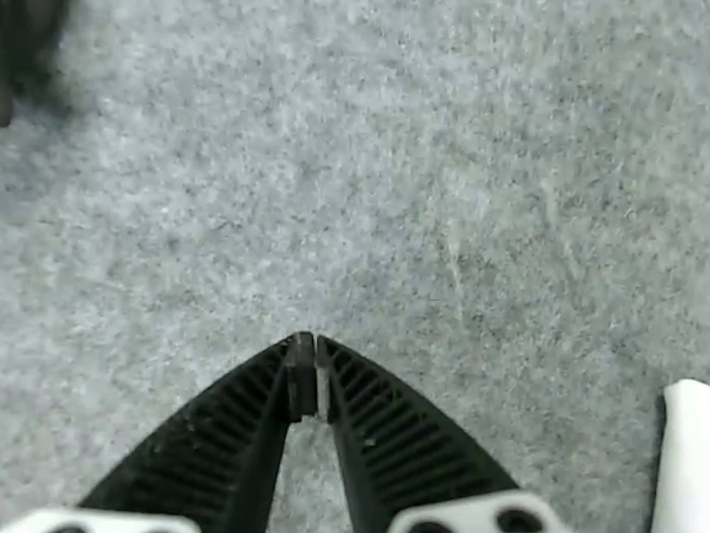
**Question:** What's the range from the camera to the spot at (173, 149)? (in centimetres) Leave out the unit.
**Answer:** 15.0

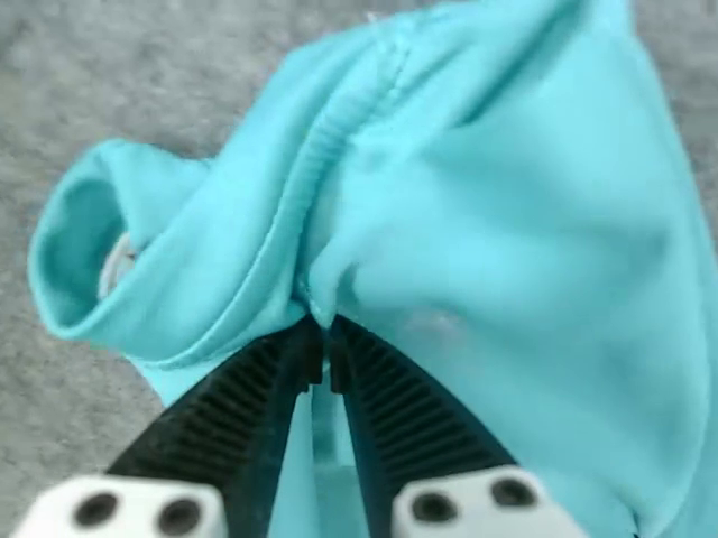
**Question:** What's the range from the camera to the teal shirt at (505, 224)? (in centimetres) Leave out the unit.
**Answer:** 11.8

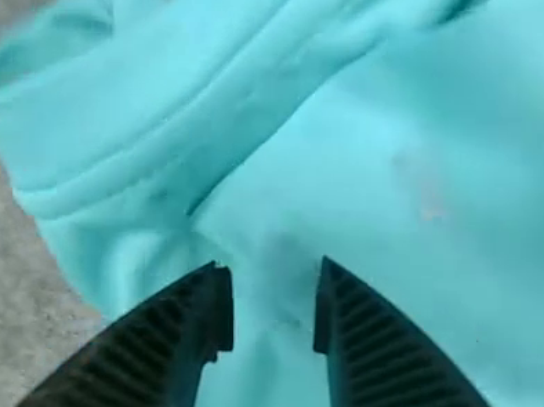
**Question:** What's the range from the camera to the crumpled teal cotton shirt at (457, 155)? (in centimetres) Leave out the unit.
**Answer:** 13.3

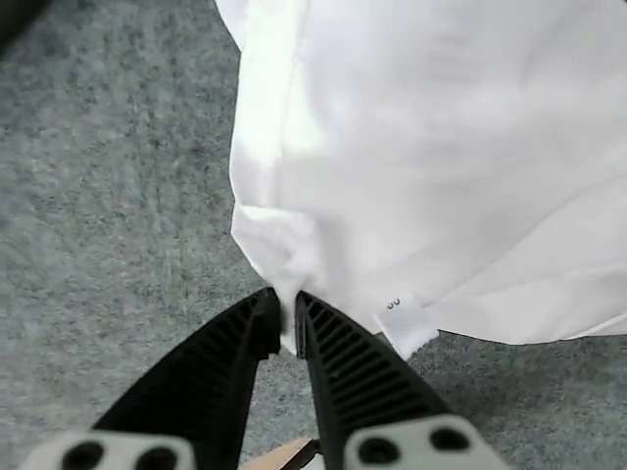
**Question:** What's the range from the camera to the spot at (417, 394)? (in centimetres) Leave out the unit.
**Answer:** 8.7

